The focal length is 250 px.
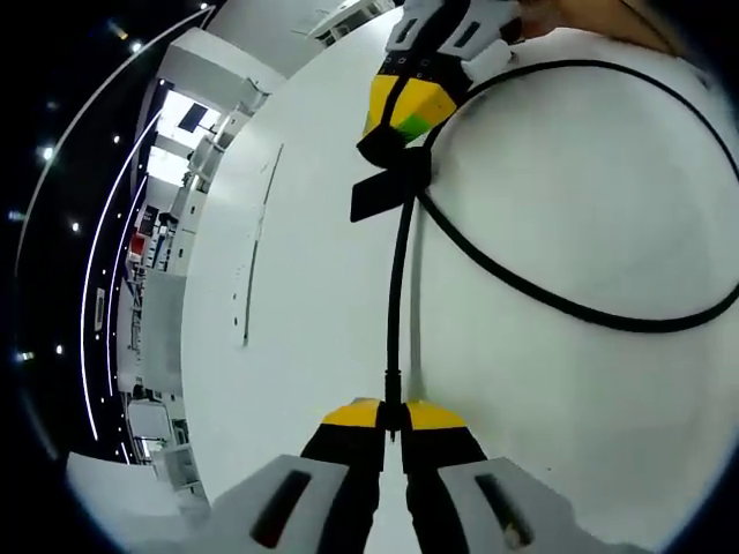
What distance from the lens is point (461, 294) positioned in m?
0.114

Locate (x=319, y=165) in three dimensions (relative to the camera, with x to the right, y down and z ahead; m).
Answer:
(-0.068, -0.115, 0.212)

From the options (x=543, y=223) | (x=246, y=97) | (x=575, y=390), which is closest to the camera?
(x=575, y=390)

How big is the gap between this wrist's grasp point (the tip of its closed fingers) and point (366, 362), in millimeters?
17

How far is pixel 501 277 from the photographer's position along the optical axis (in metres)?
0.101

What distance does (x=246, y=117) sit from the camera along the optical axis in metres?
1.923

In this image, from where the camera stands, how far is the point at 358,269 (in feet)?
0.505

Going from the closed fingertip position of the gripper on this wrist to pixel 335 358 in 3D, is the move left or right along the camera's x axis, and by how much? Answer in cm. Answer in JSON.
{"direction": "left", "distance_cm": 3.2}

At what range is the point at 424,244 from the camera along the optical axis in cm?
13.1

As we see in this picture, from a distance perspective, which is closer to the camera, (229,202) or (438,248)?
(438,248)

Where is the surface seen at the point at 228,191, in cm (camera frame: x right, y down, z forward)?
(-36.6, -21.1, 43.7)

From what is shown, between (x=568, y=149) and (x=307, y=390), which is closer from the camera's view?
(x=568, y=149)

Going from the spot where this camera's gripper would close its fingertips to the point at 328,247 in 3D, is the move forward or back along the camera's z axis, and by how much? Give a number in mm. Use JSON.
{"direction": "forward", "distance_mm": 51}

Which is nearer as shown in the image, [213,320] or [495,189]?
[495,189]

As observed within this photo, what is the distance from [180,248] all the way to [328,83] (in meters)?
1.978

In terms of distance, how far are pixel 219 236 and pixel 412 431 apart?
473 mm

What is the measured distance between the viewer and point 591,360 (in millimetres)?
73

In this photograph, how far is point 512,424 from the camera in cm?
8.6

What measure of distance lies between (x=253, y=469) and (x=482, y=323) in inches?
12.33

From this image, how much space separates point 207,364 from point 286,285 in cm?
29.7

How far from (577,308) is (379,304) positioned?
10.4 cm

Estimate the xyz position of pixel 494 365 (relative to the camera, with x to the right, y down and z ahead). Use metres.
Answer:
(0.048, 0.037, 0.098)

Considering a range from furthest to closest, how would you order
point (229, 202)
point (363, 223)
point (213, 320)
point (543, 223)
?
1. point (229, 202)
2. point (213, 320)
3. point (363, 223)
4. point (543, 223)

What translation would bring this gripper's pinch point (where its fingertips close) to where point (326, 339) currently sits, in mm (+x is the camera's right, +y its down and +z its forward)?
(-40, -12, 34)

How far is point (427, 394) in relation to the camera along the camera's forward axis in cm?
11.3

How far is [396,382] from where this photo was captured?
10.5cm

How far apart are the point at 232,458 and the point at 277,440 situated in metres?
0.190
